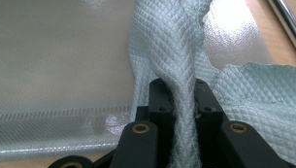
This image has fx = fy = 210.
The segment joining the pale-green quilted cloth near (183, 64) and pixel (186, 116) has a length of 2.3 cm.
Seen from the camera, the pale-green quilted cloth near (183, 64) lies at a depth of 9.2 cm.
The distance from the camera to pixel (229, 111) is 9.3 cm.
